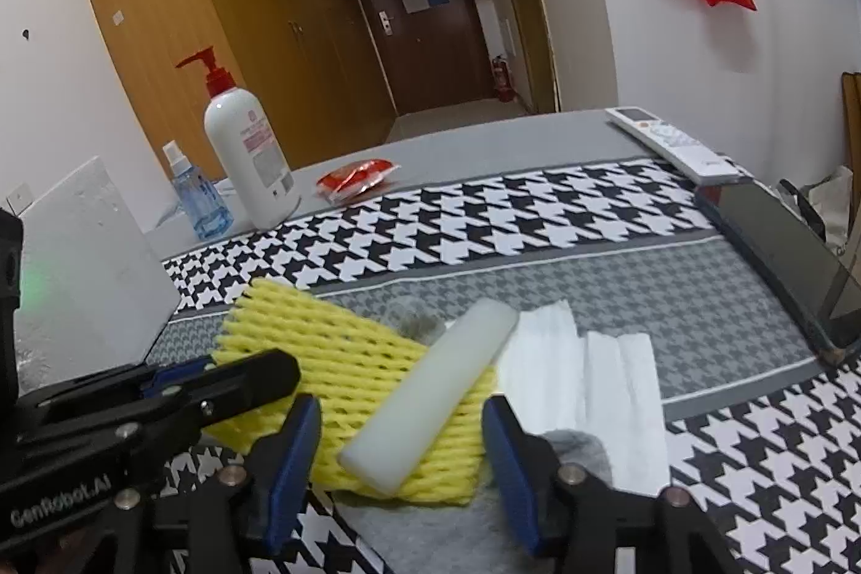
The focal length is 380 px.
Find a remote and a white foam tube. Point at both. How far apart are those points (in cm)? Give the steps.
Remote: at (706, 168), depth ≈ 20.9 cm
White foam tube: at (398, 434), depth ≈ 11.7 cm
Difference in the image plane ≈ 28.3 cm
Depth difference = 20.9 − 11.7 = 9.2 cm
Total distance = √(difference in the image plane² + depth difference²) = √(28.3² + 9.2²) = 29.8 cm
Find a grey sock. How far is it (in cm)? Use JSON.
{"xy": [460, 559], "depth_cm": 10.1}
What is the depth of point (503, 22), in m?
2.445
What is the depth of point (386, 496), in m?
0.113
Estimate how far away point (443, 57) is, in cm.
304.2
